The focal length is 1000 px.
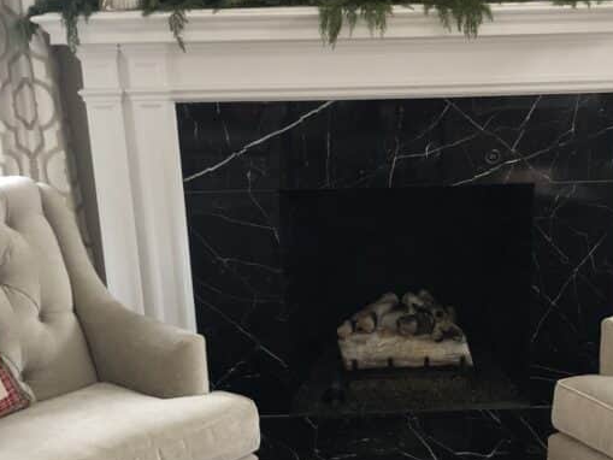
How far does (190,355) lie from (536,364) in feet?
4.09

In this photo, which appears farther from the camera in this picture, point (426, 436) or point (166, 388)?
point (426, 436)

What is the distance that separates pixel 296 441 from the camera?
121 inches

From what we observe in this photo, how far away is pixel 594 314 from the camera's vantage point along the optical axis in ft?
10.3

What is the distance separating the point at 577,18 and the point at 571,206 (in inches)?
23.2

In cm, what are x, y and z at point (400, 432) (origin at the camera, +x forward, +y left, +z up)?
(304, -29, -62)

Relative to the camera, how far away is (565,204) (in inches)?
121

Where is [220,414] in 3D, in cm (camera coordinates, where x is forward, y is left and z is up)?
(237, 20, -43)

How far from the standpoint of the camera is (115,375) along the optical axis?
106 inches

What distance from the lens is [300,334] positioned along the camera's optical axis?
3424 millimetres

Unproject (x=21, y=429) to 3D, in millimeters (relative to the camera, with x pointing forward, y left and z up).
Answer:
(2344, 644, -454)

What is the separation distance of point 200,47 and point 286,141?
37cm

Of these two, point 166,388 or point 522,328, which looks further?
point 522,328

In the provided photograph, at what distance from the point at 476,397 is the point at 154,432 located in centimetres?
129

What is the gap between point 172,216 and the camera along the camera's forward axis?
10.3ft

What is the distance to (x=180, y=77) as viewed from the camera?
9.99 ft

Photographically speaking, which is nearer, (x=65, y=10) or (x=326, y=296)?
(x=65, y=10)

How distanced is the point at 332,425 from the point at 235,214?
0.72 metres

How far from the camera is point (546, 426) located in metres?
3.02

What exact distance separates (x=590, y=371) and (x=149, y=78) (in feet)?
5.47

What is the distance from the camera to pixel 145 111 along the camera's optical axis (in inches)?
121
